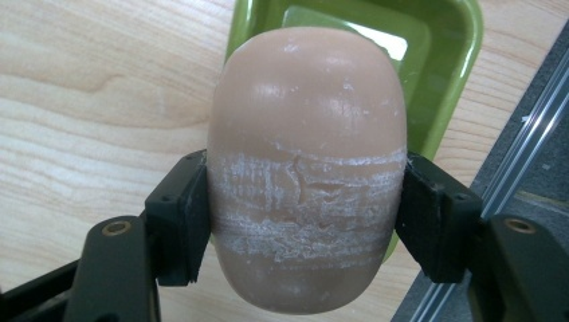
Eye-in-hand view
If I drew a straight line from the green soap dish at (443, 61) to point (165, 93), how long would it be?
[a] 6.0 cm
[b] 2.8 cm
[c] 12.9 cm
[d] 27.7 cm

c

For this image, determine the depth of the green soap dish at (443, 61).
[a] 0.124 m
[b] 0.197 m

a

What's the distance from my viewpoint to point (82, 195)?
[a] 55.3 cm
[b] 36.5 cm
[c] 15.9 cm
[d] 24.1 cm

c

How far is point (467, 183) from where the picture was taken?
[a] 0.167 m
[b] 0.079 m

a

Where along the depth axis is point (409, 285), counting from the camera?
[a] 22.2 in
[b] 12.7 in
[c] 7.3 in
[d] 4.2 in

c

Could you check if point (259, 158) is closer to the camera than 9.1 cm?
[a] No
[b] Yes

b

